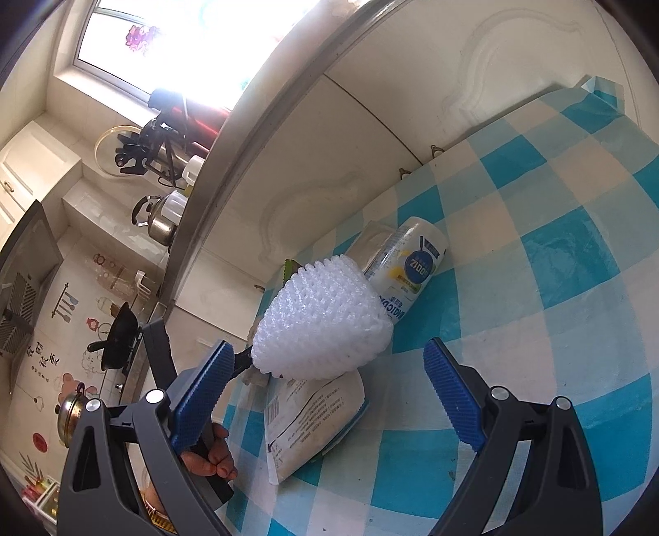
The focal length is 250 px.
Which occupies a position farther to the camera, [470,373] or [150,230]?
[150,230]

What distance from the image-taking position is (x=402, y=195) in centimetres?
28.2

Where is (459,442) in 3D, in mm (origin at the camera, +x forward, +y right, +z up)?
(102, 70, -92)

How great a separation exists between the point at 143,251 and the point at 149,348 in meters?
1.03

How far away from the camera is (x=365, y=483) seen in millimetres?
126

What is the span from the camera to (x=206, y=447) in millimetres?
199

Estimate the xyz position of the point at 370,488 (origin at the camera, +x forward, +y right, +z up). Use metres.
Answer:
(0.120, 0.026, -0.141)

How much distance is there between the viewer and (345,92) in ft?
0.76

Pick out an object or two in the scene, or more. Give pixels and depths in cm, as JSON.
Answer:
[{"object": "tipped plastic bottle", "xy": [412, 264], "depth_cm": 16.7}, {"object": "white packet", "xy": [312, 420], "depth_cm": 15.7}]

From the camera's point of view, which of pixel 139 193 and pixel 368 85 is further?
pixel 139 193

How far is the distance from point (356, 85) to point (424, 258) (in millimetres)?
205

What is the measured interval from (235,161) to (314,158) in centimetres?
10.8

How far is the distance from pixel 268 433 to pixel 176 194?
601 mm

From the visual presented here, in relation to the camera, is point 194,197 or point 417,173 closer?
point 417,173

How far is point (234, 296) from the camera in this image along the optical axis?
0.63m

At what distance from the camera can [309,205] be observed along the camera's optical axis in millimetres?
370

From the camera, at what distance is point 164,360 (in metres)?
0.21

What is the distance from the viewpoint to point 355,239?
312mm
